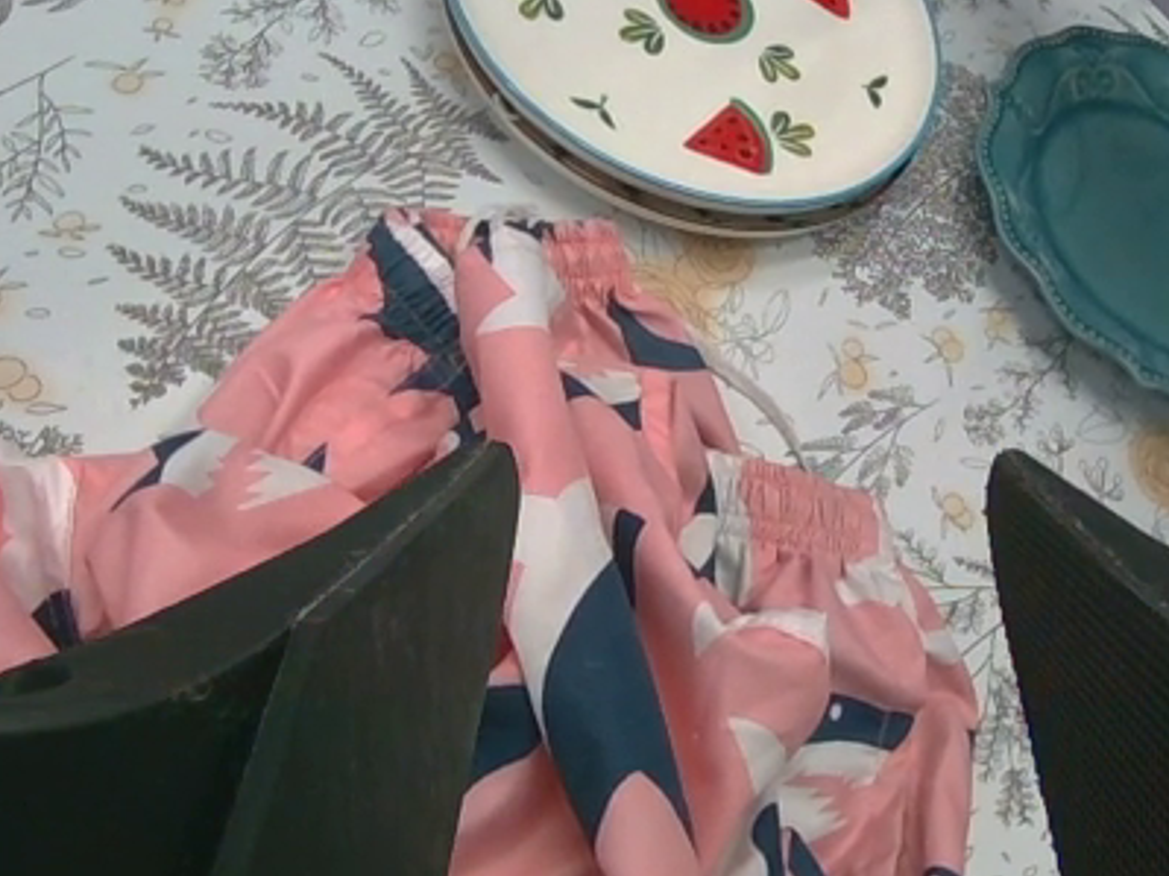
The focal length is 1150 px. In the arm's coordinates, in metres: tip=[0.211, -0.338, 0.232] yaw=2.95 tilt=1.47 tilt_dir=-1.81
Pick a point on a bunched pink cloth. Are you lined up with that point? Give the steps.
Bunched pink cloth: at (634, 710)
Spot straight below the gripper: (545, 686)
Offset right in the image: about 0.018 m
Offset up in the image: about -0.004 m
Image right, in the arm's axes = (cos(yaw), sin(yaw)) = (cos(2.95), sin(2.95)) = (-0.982, 0.190)
Image up, in the arm's axes = (-sin(yaw), cos(yaw)) = (-0.190, -0.982)
Move = offset right * image right + offset up * image up = 0.018 * (-0.982, 0.190) + (-0.004) * (-0.190, -0.982) = (-0.017, 0.007) m
New position = tip + move = (0.211, -0.338) + (-0.017, 0.007) = (0.194, -0.331) m
Length of the move = sqrt((-0.017)^2 + 0.007^2) = 0.018 m
Lined up (within 0.02 m)? 0.018 < 0.02, so yes
